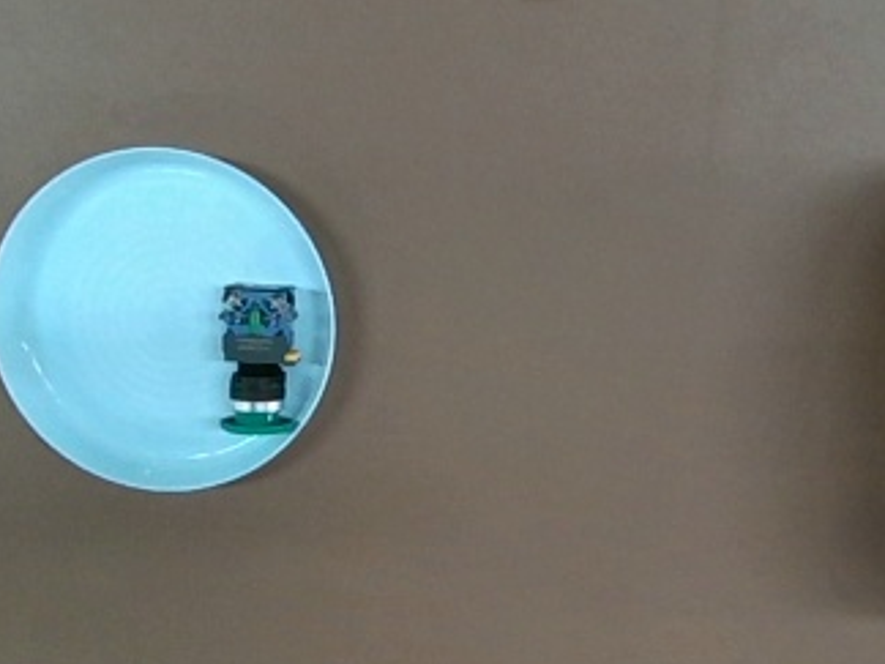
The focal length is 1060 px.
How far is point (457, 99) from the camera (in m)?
0.556
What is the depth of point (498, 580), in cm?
60.0
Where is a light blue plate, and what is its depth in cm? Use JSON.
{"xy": [118, 260], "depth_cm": 57.0}
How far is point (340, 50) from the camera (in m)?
0.552
